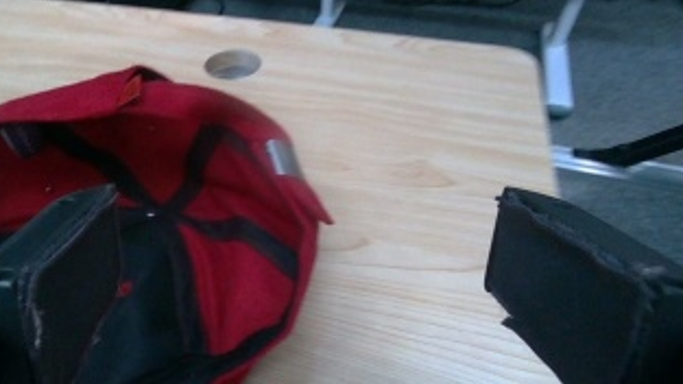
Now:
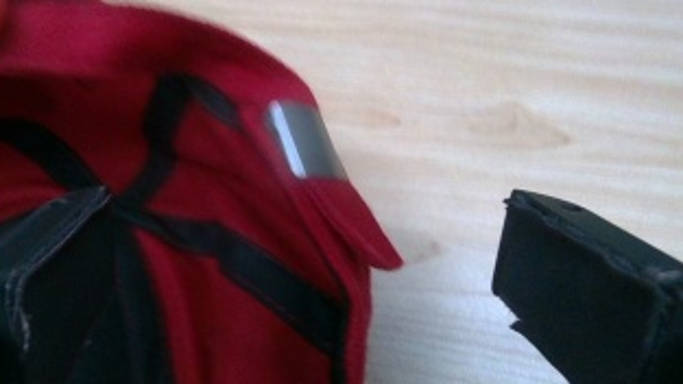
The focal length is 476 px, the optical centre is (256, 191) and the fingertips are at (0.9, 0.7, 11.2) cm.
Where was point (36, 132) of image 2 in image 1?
[116, 159]
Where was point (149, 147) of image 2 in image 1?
[185, 175]
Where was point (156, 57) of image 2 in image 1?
[208, 113]
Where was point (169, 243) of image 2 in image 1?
[197, 231]
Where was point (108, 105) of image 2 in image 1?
[166, 144]
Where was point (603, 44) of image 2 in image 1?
[482, 127]
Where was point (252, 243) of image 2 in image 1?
[253, 227]
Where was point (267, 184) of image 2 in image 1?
[264, 187]
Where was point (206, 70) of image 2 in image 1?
[230, 122]
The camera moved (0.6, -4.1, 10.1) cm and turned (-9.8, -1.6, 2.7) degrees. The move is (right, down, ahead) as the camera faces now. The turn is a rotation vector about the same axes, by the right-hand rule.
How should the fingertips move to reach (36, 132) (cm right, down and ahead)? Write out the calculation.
Match in image 1: (116, 159)
Lens distortion: small
Without the rotation = (116, 159) rotated by (9.8, 1.6, -2.7) degrees = (124, 83)
Shift in x = 124 − 36 = 88 px
Pixels from centre = 124 − 256 = -132 px
Depth = (focal length × move right − pixels from centre × move ahead) / shift = (476 × 0.6 − (-132) × 10.1) / 88 = (285.6 − (-1333.2)) / 88 = 1618.8 / 88 = 18.4 cm
Right of the camera = (x − centre x) × depth / focal length = (36 − 256) × 18.4 / 476 = -8.5 cm
Down from the camera = (y − centre y) × depth / focal length = (132 − 191) × 18.4 / 476 = -2.3 cm
Offset = (right, down, depth) − fingertips = (-8.5, -2.3, 18.4) − (0.9, 0.7, 11.2) = (-9.4, -3.0, 7.2) cm
Is that point where the fingertips would close? no
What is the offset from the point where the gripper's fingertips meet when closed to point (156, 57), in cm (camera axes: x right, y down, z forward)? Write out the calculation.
Match in image 1: (208, 113)
Lens distortion: small
Without the rotation = (208, 113) rotated by (9.8, 1.6, -2.7) degrees = (214, 29)
Shift in x = 214 − 156 = 58 px
Pixels from centre = 214 − 256 = -42 px
Depth = (focal length × move right − pixels from centre × move ahead) / shift = (476 × 0.6 − (-42) × 10.1) / 58 = (285.6 − (-424.2)) / 58 = 709.8 / 58 = 12.2 cm
Right of the camera = (x − centre x) × depth / focal length = (156 − 256) × 12.2 / 476 = -2.6 cm
Down from the camera = (y − centre y) × depth / focal length = (57 − 191) × 12.2 / 476 = -3.4 cm
Offset = (right, down, depth) − fingertips = (-2.6, -3.4, 12.2) − (0.9, 0.7, 11.2) = (-3.5, -4.1, 1.0) cm
Is that point where the fingertips would close? no
